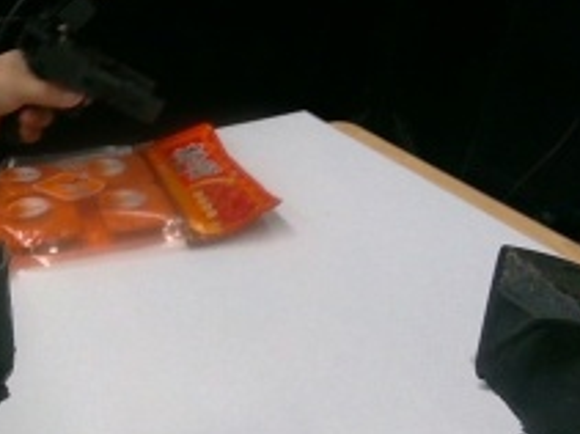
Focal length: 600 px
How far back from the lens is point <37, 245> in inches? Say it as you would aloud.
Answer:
seventeen inches
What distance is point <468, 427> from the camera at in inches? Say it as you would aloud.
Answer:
fourteen inches
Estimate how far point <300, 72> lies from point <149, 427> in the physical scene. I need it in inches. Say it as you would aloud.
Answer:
fifty-four inches
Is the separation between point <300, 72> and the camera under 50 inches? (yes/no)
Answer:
no
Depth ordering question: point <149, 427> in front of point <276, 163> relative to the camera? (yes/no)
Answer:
yes
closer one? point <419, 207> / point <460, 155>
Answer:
point <419, 207>
